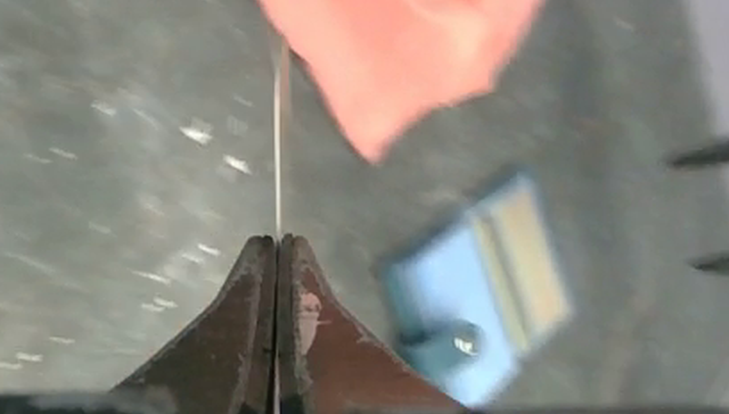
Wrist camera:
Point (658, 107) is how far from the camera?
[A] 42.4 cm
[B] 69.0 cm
B

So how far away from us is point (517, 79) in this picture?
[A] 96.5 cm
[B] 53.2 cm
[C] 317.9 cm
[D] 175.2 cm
B

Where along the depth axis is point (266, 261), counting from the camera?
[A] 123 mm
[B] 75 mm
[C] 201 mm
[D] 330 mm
A

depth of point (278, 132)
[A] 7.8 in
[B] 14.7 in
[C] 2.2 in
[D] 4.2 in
B

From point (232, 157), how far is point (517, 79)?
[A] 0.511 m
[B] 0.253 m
B

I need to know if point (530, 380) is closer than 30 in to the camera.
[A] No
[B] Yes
B

